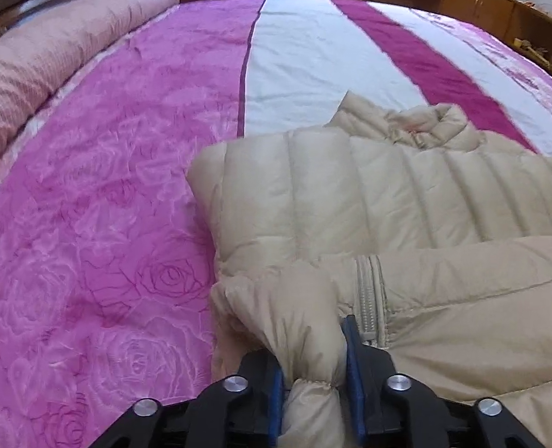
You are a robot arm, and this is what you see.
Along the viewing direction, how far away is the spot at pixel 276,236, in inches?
6.9 in.
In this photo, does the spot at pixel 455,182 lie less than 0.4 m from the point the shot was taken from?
Yes.
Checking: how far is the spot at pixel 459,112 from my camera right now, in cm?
32.0 cm.
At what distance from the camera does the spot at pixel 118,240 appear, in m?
0.255 m.
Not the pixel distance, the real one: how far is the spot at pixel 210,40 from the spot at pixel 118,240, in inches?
22.6 in.
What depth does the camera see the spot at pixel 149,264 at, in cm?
23.4 cm.
